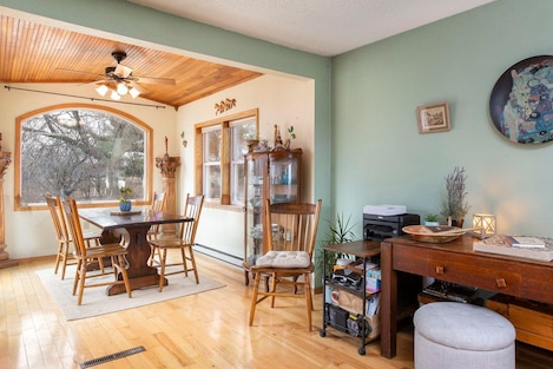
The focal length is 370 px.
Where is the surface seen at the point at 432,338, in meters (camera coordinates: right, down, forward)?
(0.82, 0.81, 1.88)

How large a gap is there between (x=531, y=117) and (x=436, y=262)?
1.18 meters

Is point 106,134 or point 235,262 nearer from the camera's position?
point 235,262

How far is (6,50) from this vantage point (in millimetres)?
4114

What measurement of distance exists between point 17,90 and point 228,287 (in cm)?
418

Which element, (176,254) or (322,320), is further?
(176,254)

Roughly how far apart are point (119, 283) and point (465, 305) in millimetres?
3337

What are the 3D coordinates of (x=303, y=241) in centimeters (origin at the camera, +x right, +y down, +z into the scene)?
(26, 53, 344)

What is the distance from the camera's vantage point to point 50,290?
4.12m

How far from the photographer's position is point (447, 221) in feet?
9.04

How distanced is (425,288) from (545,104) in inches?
60.8

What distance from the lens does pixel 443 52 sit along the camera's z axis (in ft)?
9.39

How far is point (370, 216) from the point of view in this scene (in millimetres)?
2952

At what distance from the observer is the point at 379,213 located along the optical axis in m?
2.88

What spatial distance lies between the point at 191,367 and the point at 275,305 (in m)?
1.20

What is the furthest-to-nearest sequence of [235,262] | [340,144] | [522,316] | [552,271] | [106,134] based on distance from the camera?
[106,134] → [235,262] → [340,144] → [522,316] → [552,271]

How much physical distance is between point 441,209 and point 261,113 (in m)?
2.65

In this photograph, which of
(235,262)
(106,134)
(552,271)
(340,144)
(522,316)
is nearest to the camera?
(552,271)

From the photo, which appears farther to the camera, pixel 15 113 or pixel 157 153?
pixel 157 153

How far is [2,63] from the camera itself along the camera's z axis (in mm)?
4560

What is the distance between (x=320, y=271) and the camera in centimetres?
387

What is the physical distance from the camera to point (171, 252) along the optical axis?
585 centimetres

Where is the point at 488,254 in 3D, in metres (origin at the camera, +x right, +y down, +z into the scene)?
(1.17, 0.38, 1.95)
